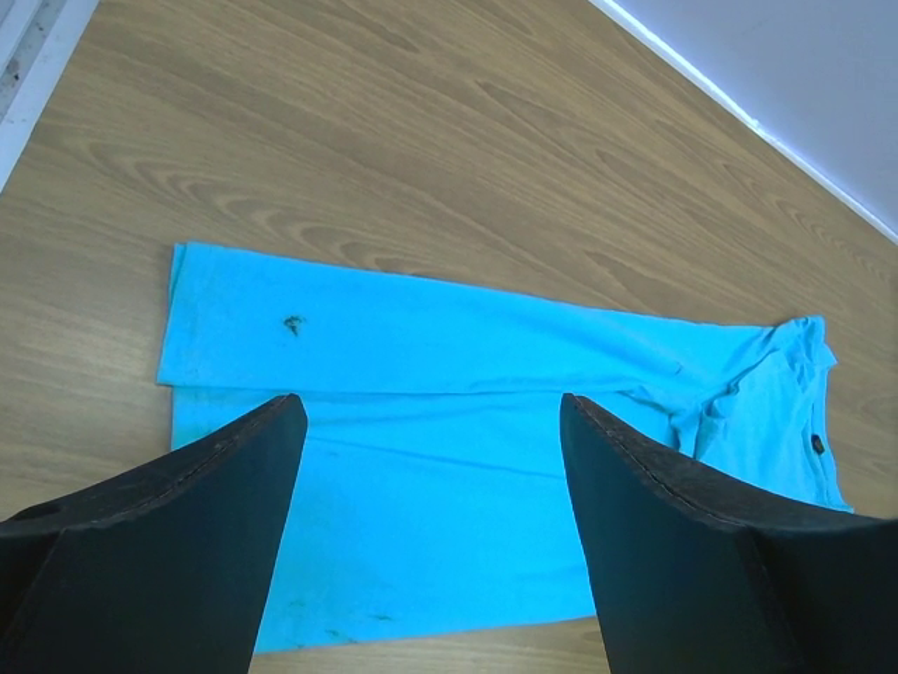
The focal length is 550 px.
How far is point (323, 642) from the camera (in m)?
0.31
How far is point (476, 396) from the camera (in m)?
0.38
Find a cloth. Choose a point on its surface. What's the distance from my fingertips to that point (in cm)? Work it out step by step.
Where the fingertips would meet: pixel (431, 404), depth ≈ 14.9 cm
Cloth: pixel (431, 518), depth ≈ 35.5 cm
Forward = object depth − fingertip depth = 35.5 − 14.9 = 20.6 cm
Right of the fingertips ≈ -0.8 cm
Down from the fingertips ≈ 9.6 cm
Straight-line distance = √(forward² + right² + down²) = √(20.6² + (-0.8)² + 9.6²) = 22.7 cm
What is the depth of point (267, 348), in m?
0.32
